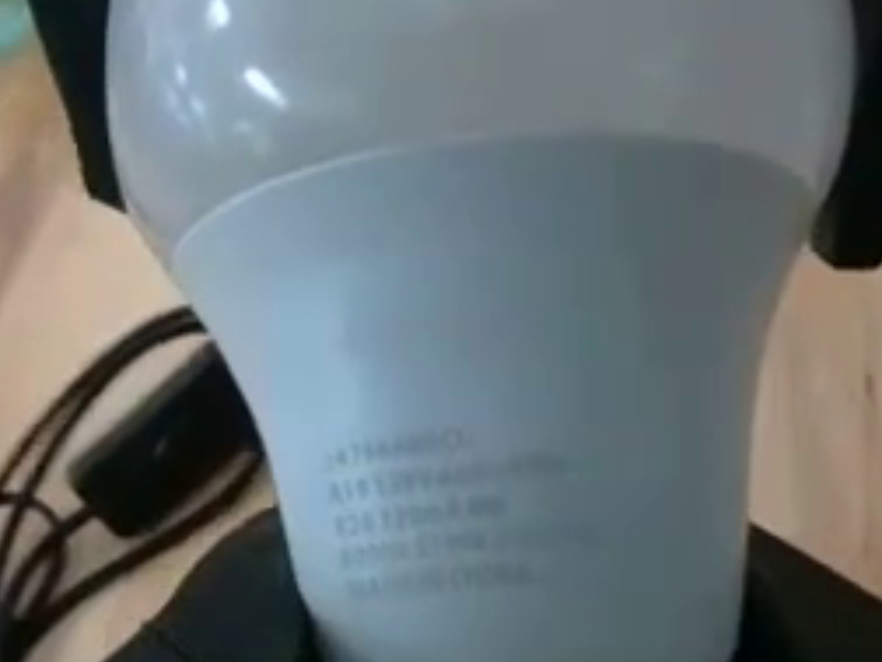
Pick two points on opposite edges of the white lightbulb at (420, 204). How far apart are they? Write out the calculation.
Actual size ≈ 5.1 cm
Opposite edges: (131, 204), (813, 204)
Size in pixels = 813 - 131 = 682 px
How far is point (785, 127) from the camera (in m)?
0.075
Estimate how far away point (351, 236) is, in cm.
7.5
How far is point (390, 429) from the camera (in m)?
0.075
